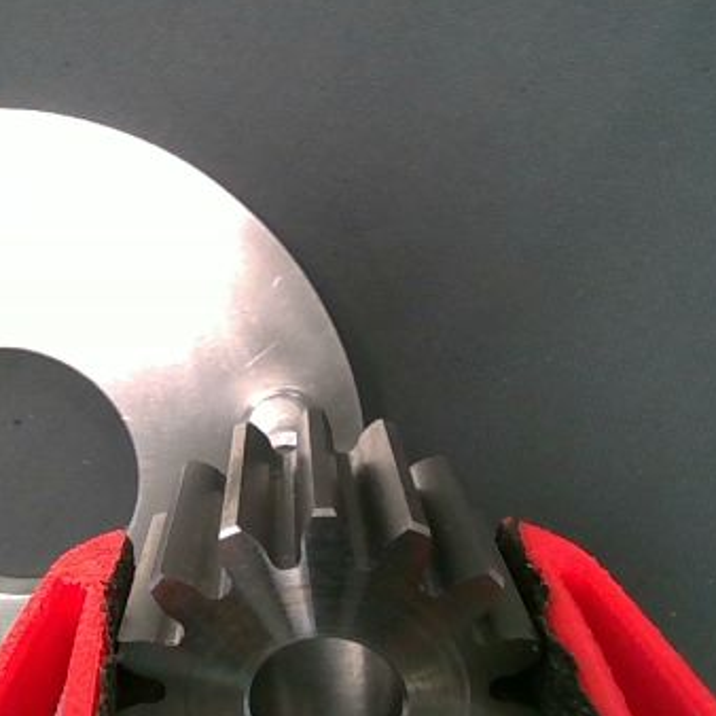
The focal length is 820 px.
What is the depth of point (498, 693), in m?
0.080
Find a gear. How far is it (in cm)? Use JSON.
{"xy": [335, 585], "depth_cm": 7.7}
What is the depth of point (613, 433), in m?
0.160
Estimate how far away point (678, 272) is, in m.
0.153
